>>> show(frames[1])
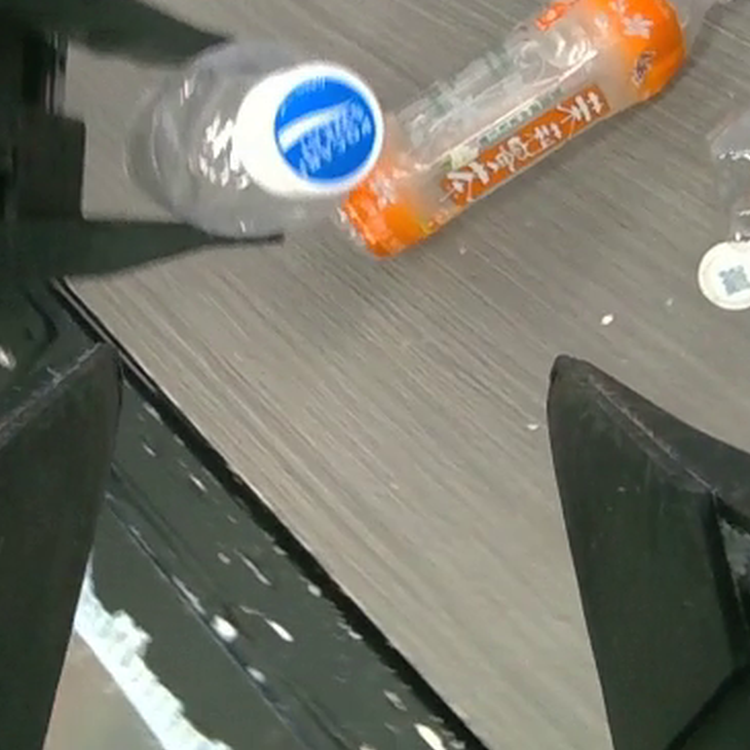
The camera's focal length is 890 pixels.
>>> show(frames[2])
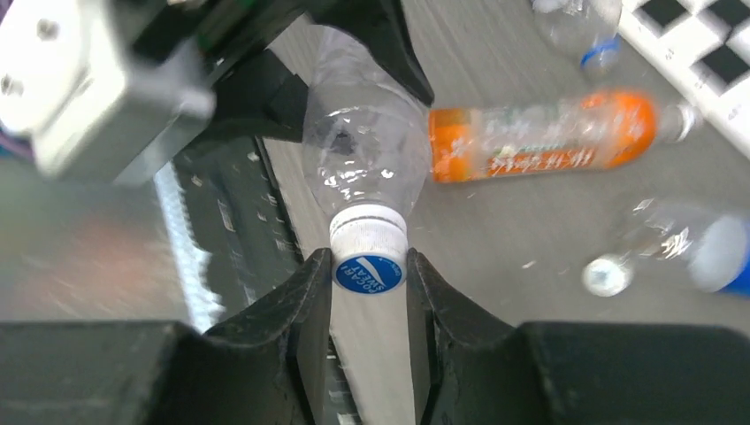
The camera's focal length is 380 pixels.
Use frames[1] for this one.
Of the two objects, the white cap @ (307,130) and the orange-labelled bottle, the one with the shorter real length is the white cap.
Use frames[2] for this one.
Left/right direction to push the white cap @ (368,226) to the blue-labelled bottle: right.
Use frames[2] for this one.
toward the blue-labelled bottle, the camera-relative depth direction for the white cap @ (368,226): farther
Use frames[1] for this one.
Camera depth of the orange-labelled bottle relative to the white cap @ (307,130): farther.
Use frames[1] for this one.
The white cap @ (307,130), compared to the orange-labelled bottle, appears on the left side in the image.
